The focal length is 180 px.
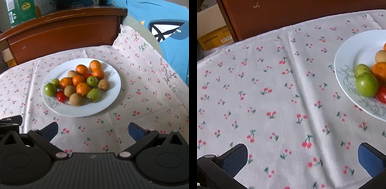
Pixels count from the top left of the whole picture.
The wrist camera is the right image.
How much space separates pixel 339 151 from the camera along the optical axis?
0.210 m

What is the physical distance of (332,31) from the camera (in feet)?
1.145

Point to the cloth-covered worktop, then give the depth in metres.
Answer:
[278, 91], 0.285 metres

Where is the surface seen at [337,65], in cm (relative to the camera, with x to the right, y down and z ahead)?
(7.1, -4.5, 27.5)

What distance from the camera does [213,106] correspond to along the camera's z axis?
292 millimetres

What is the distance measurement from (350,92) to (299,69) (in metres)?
0.099

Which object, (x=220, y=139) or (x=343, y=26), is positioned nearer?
(x=220, y=139)

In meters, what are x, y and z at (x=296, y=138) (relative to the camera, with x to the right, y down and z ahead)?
(0.007, 0.056, 0.232)

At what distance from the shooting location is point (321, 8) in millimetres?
366

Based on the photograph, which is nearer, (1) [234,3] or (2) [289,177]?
(2) [289,177]

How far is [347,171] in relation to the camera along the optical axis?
0.631ft

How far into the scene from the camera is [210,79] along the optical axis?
1.101ft

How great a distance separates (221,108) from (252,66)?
3.77 inches

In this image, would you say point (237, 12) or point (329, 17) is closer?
point (237, 12)

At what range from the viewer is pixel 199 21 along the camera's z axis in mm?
448

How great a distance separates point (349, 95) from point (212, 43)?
0.460 meters

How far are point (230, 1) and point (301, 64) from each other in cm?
19.3

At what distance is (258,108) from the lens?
27.3cm
